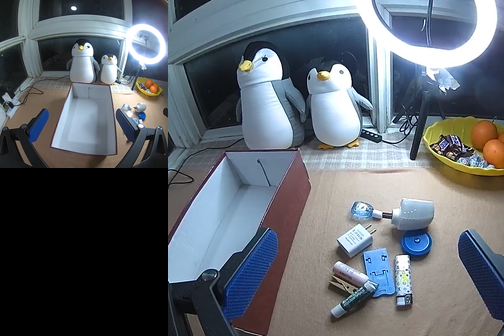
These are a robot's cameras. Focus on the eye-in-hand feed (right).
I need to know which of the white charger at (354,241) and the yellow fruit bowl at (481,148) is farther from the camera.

yellow fruit bowl

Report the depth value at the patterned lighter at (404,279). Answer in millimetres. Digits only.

280

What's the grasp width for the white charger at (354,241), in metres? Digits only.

0.040

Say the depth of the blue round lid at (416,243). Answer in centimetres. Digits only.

32.4

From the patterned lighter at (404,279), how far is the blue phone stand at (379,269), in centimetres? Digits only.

4.2

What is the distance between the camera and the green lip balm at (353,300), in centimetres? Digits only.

24.9

